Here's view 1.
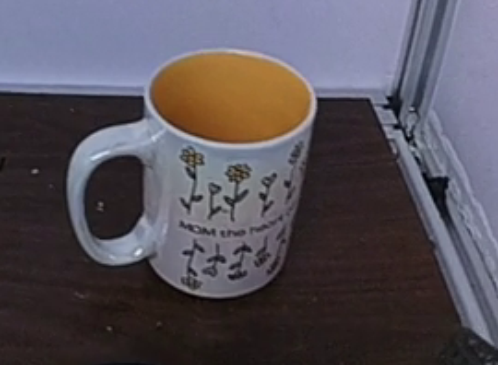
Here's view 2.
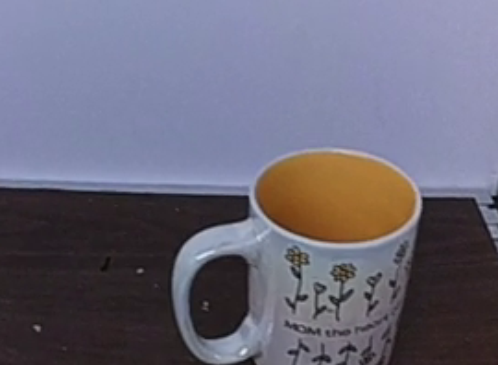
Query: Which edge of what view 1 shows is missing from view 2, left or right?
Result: right
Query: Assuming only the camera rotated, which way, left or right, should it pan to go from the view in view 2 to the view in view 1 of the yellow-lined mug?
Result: right
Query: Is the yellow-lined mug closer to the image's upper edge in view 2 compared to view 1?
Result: no
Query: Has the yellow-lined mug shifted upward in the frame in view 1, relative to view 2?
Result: yes
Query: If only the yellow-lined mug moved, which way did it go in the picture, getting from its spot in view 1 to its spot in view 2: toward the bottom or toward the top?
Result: toward the bottom
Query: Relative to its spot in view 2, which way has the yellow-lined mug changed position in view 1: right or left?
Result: left
